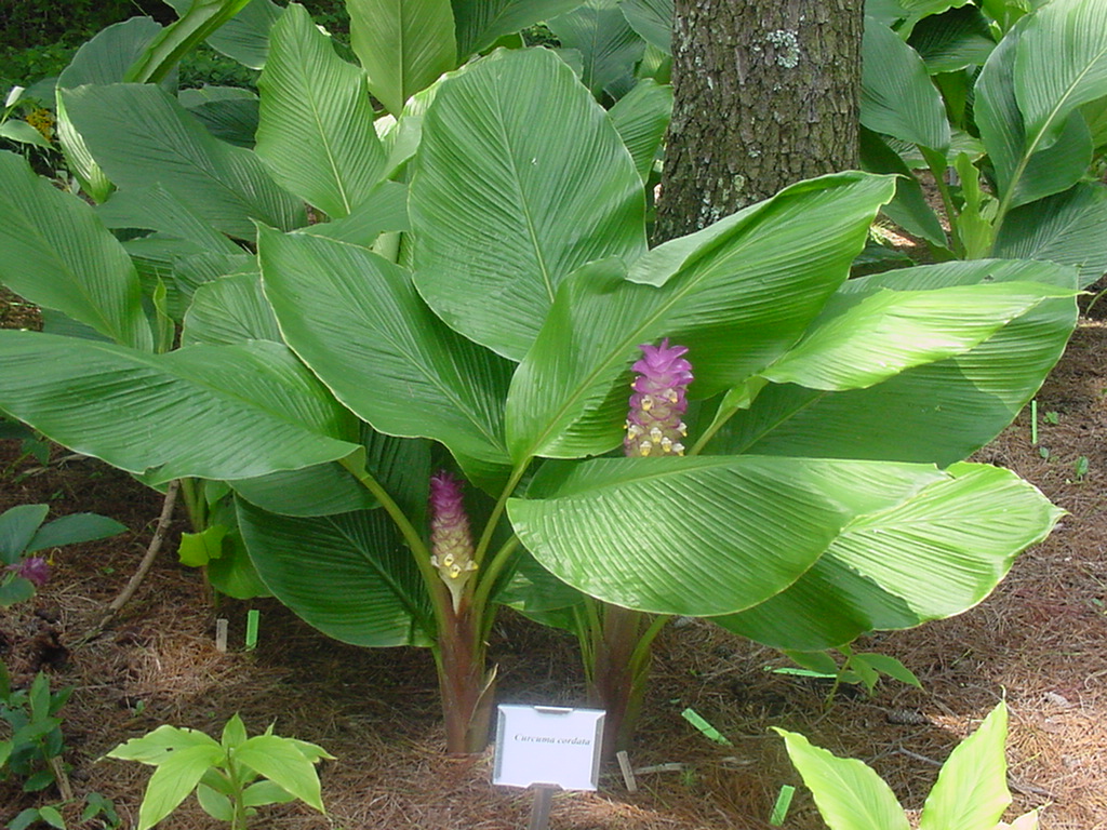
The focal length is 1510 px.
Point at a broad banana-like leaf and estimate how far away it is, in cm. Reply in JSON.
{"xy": [697, 525], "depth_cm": 126.8}
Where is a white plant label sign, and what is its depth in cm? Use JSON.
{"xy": [548, 747], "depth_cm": 137.9}
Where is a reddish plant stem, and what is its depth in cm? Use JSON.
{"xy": [464, 682], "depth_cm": 153.6}
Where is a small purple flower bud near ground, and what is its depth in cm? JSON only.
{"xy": [451, 535], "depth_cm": 145.2}
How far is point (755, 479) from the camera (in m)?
1.262
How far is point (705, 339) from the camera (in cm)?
140.1
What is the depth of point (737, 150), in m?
1.873
